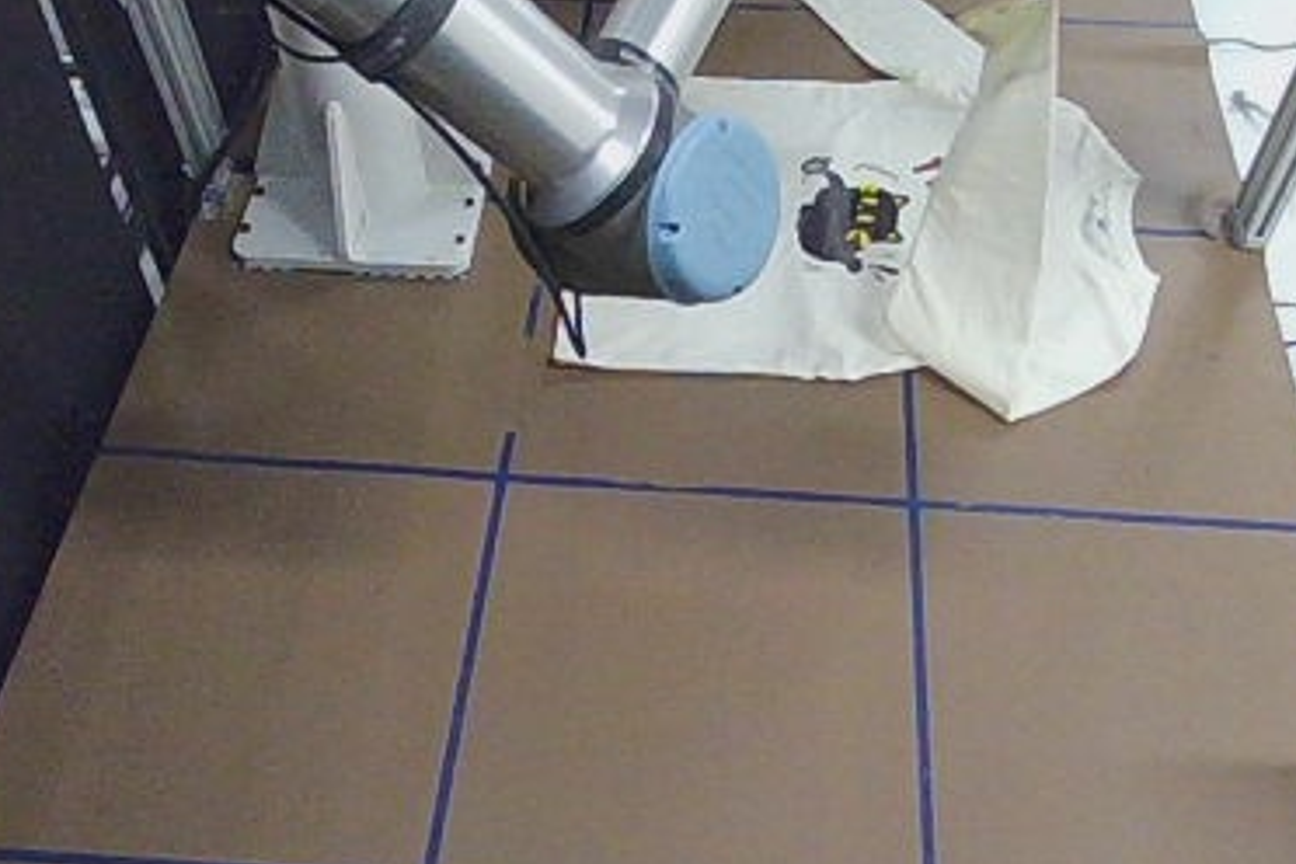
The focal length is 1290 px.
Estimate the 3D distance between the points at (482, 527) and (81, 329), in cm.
48.0
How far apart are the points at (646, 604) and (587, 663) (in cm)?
8.0
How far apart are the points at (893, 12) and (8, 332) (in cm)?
115.0
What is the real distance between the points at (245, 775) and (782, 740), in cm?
45.0
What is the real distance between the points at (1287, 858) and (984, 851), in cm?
24.2
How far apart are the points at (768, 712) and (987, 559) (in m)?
0.263
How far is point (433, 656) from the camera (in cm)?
114.0
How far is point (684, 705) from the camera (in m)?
1.111
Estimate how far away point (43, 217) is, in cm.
121.5
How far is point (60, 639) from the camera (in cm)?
114.8
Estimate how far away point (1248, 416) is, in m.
1.299
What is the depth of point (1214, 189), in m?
1.488
